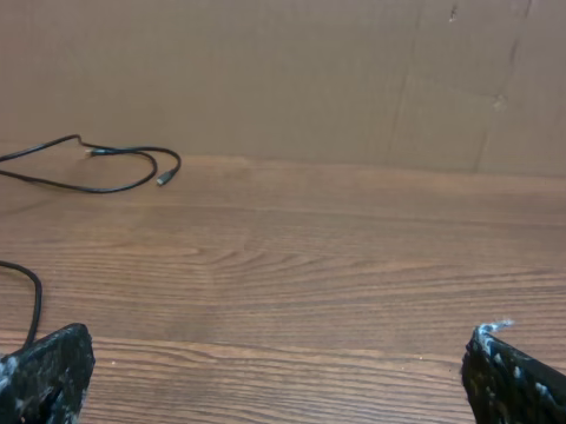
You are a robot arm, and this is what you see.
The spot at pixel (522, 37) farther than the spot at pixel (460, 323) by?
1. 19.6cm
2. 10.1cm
1
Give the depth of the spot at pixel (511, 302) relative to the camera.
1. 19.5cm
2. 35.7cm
2
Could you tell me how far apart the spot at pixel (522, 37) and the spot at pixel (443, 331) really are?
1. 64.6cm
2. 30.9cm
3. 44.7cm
3
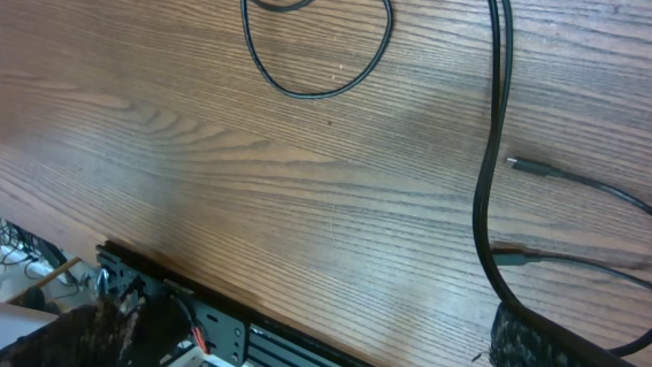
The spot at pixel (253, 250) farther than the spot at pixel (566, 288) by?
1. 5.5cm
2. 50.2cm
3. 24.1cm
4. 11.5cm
4
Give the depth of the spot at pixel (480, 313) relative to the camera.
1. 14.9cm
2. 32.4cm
2
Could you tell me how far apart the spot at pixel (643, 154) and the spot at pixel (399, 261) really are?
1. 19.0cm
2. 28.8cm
1
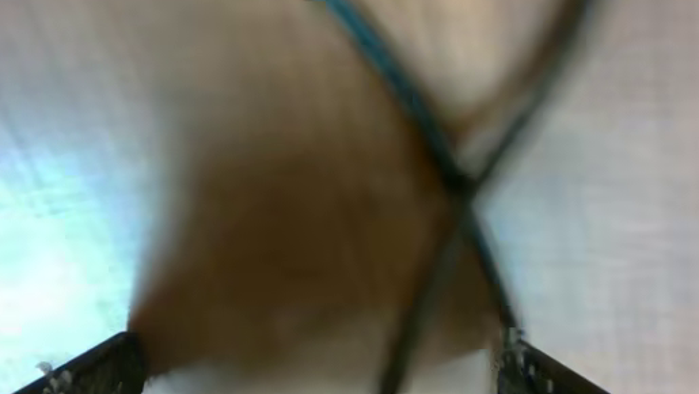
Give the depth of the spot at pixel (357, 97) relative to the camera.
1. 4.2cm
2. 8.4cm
2
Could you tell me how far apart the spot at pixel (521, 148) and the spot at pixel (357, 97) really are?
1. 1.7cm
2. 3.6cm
2
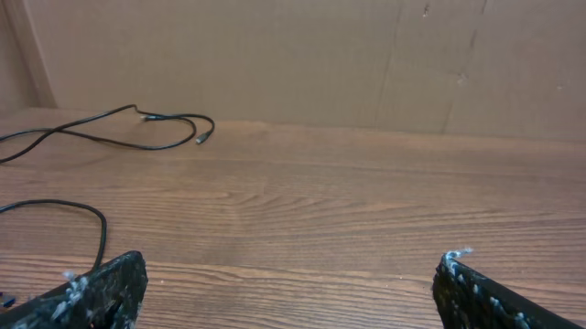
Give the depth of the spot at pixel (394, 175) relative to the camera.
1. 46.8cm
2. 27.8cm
1
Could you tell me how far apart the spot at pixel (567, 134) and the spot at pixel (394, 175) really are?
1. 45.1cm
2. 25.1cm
1
